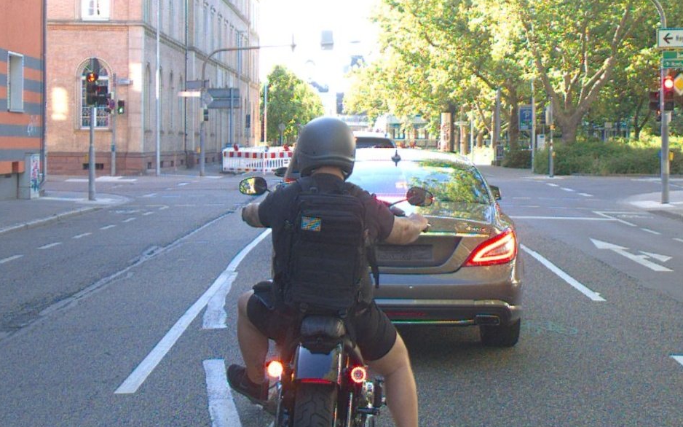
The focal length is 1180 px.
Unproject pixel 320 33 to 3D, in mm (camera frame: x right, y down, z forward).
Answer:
(-932, -7556, 51512)

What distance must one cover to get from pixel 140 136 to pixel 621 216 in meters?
27.6

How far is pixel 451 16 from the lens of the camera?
69416 mm

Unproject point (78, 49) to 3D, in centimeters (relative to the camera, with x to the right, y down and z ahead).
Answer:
(-1076, -641, 4820)

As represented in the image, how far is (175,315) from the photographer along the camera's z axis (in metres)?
10.6

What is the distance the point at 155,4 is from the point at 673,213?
101 feet

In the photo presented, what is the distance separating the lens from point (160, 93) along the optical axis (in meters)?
48.6

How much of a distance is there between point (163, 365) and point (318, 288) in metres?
3.66

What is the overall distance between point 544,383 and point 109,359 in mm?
3079

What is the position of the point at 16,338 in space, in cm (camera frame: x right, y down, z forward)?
(-259, 94, 955)

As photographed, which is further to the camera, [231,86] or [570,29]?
[231,86]

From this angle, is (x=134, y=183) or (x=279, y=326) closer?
(x=279, y=326)

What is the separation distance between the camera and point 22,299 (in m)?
12.0

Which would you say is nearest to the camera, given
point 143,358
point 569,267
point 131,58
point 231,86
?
point 143,358

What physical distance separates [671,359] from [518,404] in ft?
6.53

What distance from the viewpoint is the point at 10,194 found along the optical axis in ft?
95.5

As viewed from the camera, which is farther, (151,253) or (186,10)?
(186,10)

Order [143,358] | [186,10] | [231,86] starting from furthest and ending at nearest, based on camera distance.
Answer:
1. [231,86]
2. [186,10]
3. [143,358]

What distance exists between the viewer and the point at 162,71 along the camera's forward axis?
175 ft

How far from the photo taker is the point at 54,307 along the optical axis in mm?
11460

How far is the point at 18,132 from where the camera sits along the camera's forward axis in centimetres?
2910

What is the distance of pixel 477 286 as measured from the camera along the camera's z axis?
25.9 feet

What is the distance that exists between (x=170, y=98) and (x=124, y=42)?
7265mm
